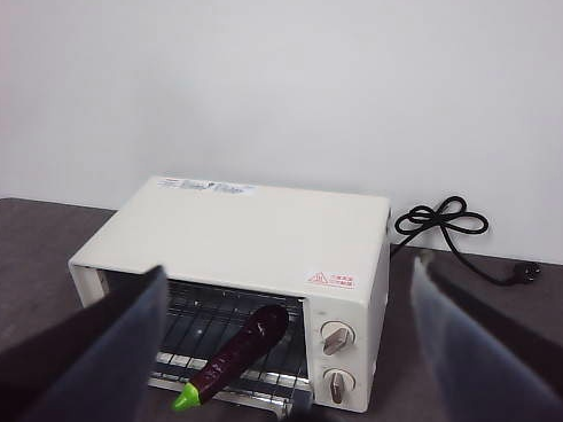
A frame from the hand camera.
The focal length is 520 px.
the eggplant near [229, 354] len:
15.5 centimeters
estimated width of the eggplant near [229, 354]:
3.8 centimeters
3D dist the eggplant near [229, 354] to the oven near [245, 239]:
13.5 centimeters
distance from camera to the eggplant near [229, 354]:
59.0 centimeters
